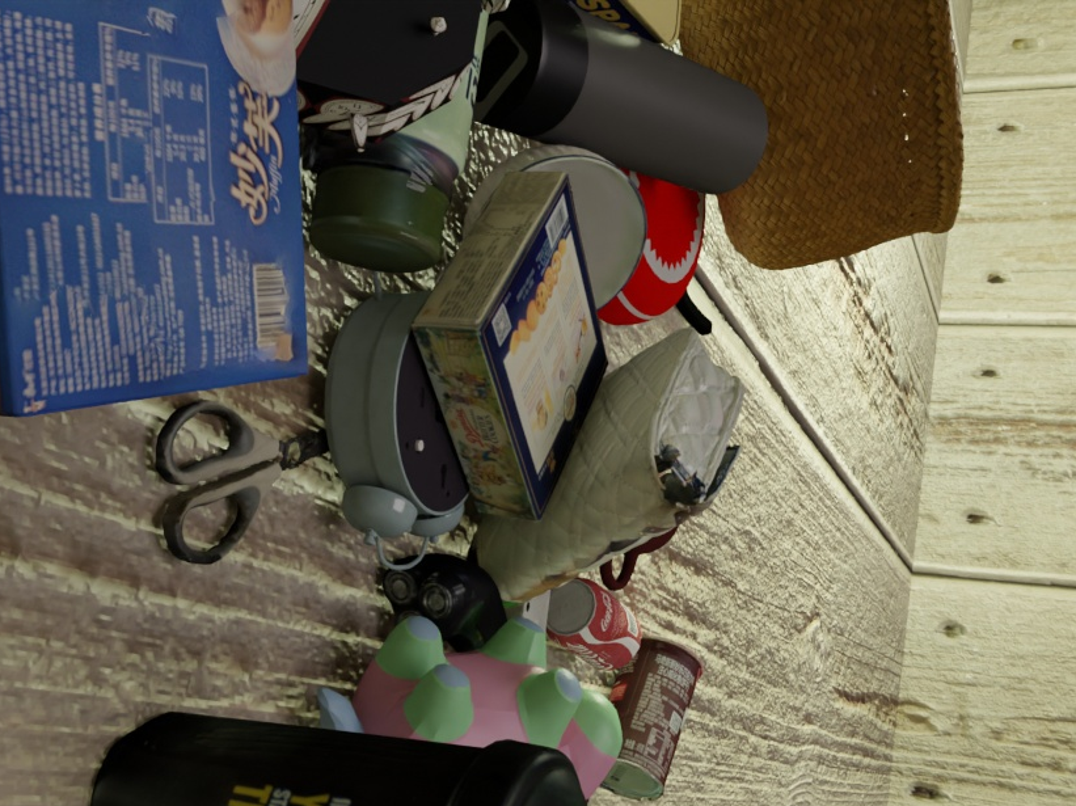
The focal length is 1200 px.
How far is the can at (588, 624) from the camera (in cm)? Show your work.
Edge pixels: (549, 596), (638, 648)
Physical span ≈ 7.9 cm
Span in the image = √((638 - 549)² + (648 - 596)²) = 103 px
Depth = focal length × physical span / span in the image = 1200 × 7.9 / 103 = 92.0 cm
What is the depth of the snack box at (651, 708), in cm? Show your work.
Edge pixels: (669, 641), (620, 796)
Physical span ≈ 13.7 cm
Span in the image = √((669 - 620)² + (796 - 641)²) = 163 px
Depth = focal length × physical span / span in the image = 1200 × 13.7 / 163 = 100.9 cm
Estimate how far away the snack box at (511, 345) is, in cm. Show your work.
Edge pixels: (478, 215), (542, 515)
Physical span ≈ 17.5 cm
Span in the image = √((542 - 478)² + (515 - 215)²) = 307 px
Depth = focal length × physical span / span in the image = 1200 × 17.5 / 307 = 68.4 cm
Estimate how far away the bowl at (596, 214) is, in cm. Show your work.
Edge pixels: (484, 179), (637, 264)
Physical span ≈ 11.1 cm
Span in the image = √((637 - 484)² + (264 - 179)²) = 175 px
Depth = focal length × physical span / span in the image = 1200 × 11.1 / 175 = 76.1 cm
